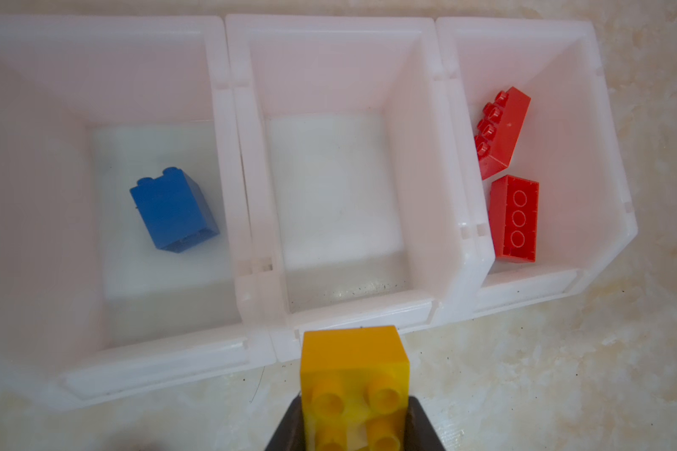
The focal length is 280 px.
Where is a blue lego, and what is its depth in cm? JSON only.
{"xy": [169, 199], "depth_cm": 17.6}
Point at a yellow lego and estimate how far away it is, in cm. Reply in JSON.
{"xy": [355, 365], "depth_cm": 7.6}
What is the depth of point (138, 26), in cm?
13.9
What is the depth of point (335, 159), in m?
0.231
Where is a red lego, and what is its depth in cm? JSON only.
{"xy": [516, 192], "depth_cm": 23.7}
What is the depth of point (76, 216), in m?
0.178
